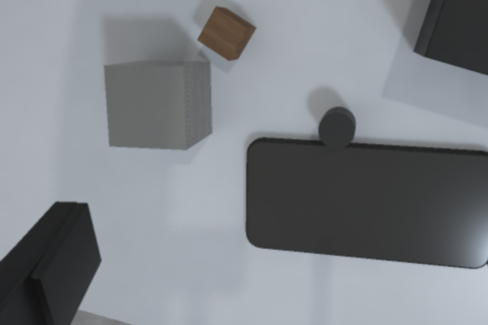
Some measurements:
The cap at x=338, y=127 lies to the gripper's right.
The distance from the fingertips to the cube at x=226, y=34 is 8 inches.
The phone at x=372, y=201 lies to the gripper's right.
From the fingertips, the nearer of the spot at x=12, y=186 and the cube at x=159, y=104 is the cube at x=159, y=104.
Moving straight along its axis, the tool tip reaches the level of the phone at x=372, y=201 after 6 inches.
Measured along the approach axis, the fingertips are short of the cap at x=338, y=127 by 7 inches.
